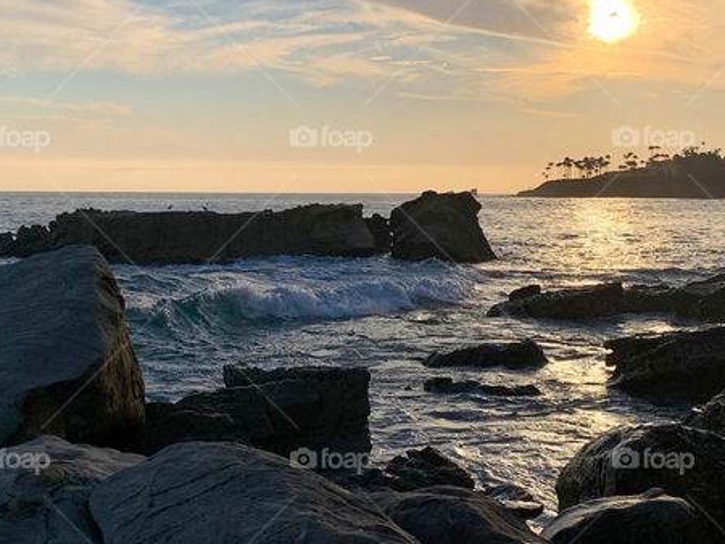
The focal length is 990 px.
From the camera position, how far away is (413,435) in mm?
14750

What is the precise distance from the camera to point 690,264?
2102 inches

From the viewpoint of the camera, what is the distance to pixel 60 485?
6158 mm

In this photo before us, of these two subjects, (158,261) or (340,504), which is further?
(158,261)

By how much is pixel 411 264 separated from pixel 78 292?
46839mm

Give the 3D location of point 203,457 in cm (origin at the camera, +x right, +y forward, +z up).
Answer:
(-97, 604, -113)

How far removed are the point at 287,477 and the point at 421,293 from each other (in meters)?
33.5

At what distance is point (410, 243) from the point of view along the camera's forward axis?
59433 millimetres

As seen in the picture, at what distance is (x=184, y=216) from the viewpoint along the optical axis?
56753 mm

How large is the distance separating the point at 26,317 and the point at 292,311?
25145 mm

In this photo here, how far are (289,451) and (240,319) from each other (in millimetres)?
19572

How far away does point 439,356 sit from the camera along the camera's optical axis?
73.0 feet

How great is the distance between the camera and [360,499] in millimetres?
6135

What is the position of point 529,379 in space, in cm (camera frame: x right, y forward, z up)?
(331, 2020, -213)

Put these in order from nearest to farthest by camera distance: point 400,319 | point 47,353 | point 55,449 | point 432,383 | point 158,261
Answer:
1. point 55,449
2. point 47,353
3. point 432,383
4. point 400,319
5. point 158,261

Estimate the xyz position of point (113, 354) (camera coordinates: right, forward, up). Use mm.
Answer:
(-2249, 8860, -749)

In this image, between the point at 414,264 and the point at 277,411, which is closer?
the point at 277,411

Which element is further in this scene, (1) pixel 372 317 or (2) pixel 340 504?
(1) pixel 372 317

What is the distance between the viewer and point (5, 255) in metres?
56.0

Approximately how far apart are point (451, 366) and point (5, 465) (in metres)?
15.8

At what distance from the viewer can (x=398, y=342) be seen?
2679 cm

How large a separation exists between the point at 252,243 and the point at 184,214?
4.38 meters

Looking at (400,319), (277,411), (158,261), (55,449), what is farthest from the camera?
(158,261)
